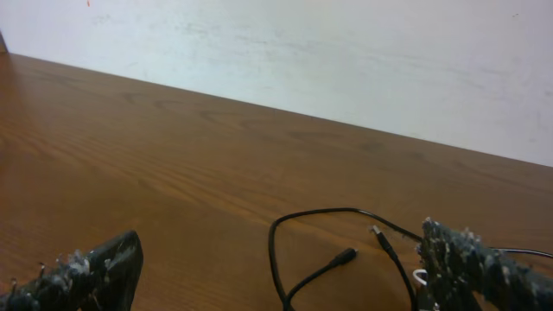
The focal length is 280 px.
the spot at <313, 148> distance to camera: 19.9 inches
measured depth of the spot at <536, 203>: 16.8 inches
farther one between the spot at <297, 269> and the spot at <277, 77>: the spot at <277, 77>
the spot at <422, 106>/the spot at <67, 145> closer to camera: the spot at <67, 145>
depth to the spot at <64, 214>: 12.5 inches
distance between the spot at <64, 214> and the spot at <277, 77>: 17.7 inches
